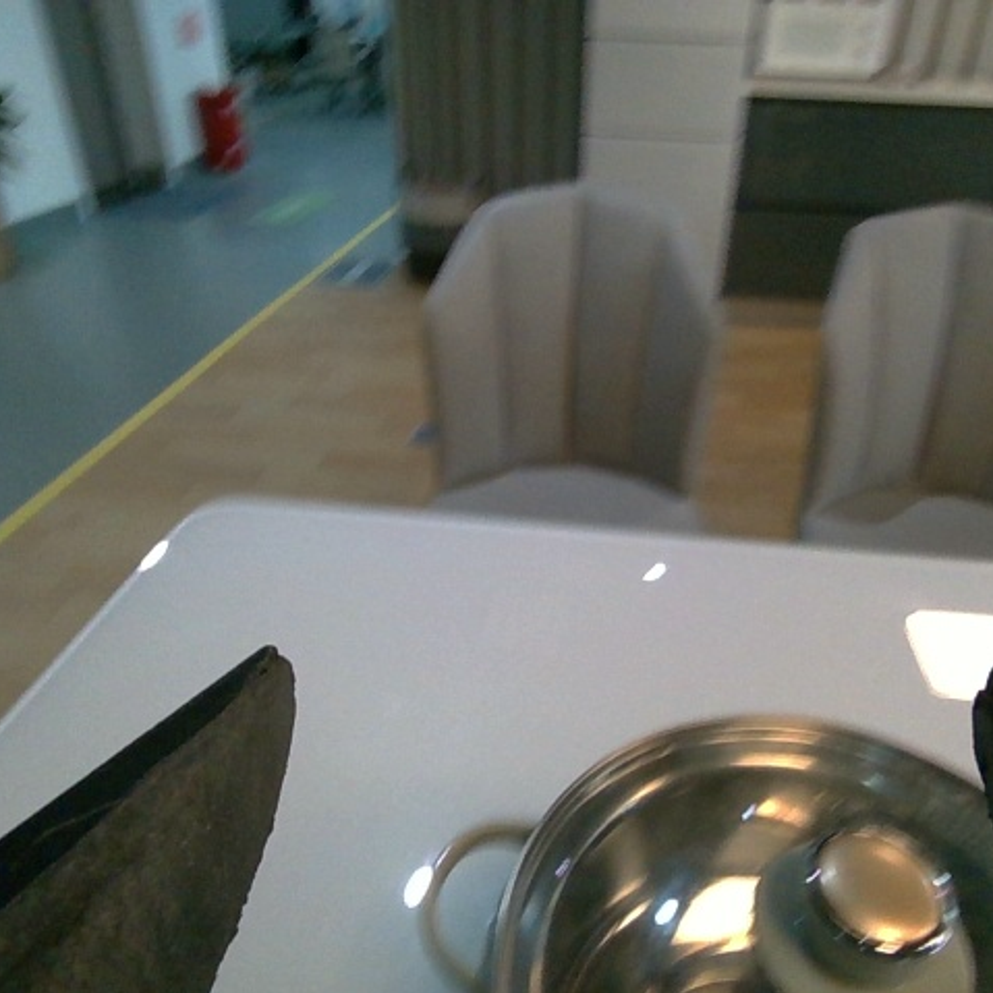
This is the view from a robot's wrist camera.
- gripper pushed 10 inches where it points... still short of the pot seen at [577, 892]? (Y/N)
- N
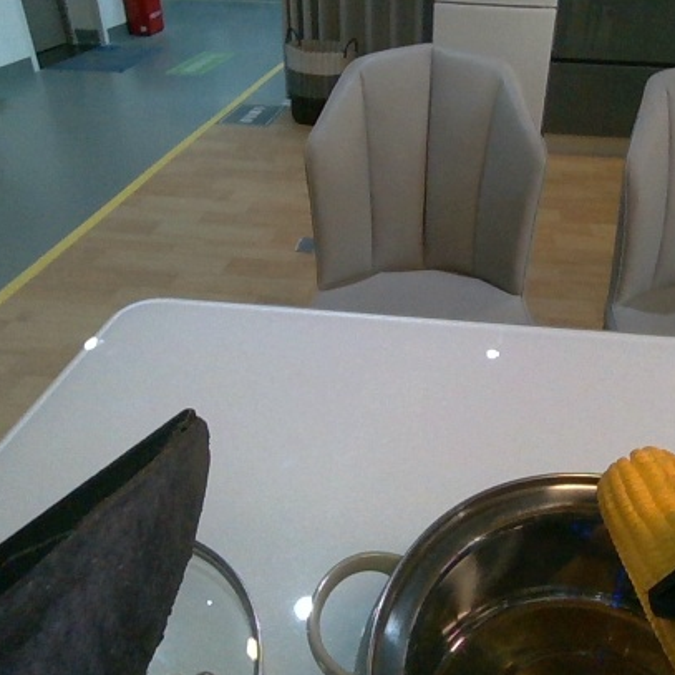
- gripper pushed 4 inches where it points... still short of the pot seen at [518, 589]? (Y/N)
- Y
